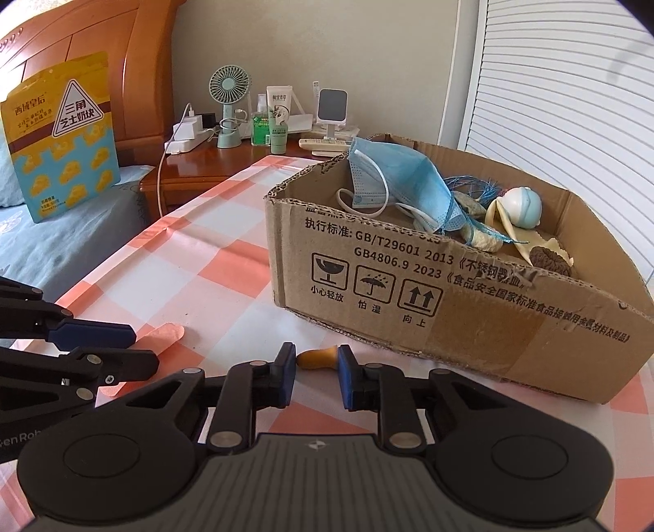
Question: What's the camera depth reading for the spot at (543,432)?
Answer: 4.8 cm

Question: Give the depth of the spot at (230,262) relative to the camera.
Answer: 23.3 cm

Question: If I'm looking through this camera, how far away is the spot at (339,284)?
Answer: 16.1 cm

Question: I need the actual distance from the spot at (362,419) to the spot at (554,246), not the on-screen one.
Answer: 27.2 cm

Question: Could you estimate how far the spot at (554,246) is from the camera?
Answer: 24.7 cm

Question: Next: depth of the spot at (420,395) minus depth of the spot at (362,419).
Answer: -5.5 cm

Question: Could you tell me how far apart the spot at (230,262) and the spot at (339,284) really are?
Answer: 10.9 cm

